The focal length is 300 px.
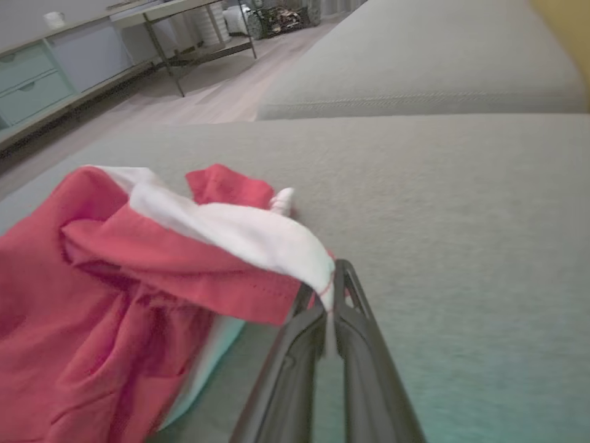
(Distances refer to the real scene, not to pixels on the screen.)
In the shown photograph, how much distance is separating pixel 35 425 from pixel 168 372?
54mm

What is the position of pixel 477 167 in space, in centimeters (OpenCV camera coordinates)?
(13.7, -4.1, 21.6)

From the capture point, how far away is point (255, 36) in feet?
10.01

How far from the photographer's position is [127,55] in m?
2.35

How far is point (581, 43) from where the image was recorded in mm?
475

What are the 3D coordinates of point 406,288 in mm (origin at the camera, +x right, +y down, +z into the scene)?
(60, 36, 155)

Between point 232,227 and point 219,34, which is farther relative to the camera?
point 219,34

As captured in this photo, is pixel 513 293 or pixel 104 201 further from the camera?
pixel 104 201

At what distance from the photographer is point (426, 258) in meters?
0.17

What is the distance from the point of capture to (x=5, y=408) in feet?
0.41

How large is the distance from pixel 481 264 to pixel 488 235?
0.076ft

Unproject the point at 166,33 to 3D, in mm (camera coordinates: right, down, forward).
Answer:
(-1062, -1557, 2712)

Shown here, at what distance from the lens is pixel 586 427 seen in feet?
0.30

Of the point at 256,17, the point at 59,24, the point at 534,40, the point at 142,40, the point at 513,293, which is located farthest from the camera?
the point at 256,17

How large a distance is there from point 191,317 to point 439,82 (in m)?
0.48

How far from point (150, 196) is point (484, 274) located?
0.17 metres

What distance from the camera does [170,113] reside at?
1.86 metres

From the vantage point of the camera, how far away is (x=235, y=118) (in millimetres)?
1573

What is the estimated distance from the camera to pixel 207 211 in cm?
12.4

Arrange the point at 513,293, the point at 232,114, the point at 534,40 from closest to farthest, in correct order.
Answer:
the point at 513,293 → the point at 534,40 → the point at 232,114

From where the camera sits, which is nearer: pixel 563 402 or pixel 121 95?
pixel 563 402

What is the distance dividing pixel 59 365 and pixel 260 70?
2.30m

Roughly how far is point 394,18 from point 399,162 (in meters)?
0.69
